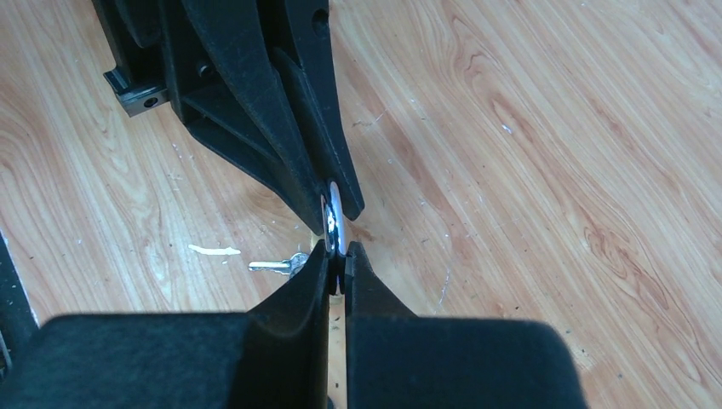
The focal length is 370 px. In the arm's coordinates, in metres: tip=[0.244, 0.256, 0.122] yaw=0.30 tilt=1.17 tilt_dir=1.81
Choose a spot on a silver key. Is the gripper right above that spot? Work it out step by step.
Silver key: pixel (279, 267)
Spot straight below the gripper: (327, 277)
Error right in the image ~ -0.032 m
Error up in the image ~ 0.005 m
Image right, in the arm's axes = (cos(yaw), sin(yaw)) = (cos(0.30), sin(0.30)) = (0.955, 0.296)
Image up, in the arm's axes = (-sin(yaw), cos(yaw)) = (-0.296, 0.955)
Move = error right * image right + error up * image up = -0.032 * (0.955, 0.296) + 0.005 * (-0.296, 0.955) = (-0.032, -0.005) m
Goal = tip + move = (0.244, 0.256) + (-0.032, -0.005) = (0.212, 0.251) m
Length of the move = sqrt((-0.032)**2 + (-0.005)**2) = 0.032 m
Lined up (within 0.02 m)? 0.032 >= 0.02, so no
